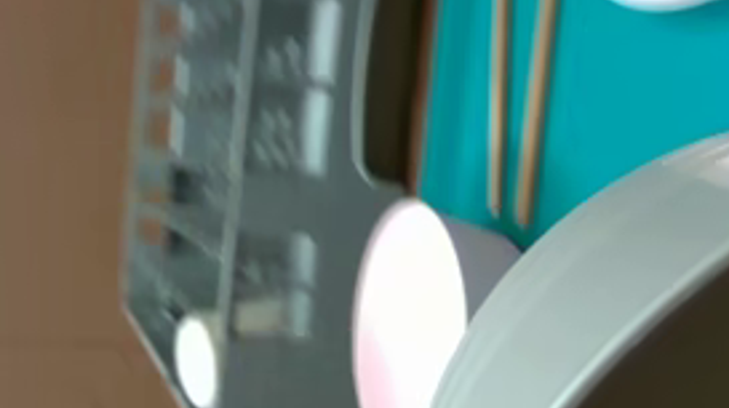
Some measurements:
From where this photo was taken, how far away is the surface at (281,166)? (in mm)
About 494 millimeters.
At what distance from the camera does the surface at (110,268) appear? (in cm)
About 103.1 centimeters.
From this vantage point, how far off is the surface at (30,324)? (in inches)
About 39.4 inches.
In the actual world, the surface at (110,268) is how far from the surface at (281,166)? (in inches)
About 23.6 inches.
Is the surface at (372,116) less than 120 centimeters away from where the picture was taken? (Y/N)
Y.
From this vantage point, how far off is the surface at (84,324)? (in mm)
About 1022 millimeters.
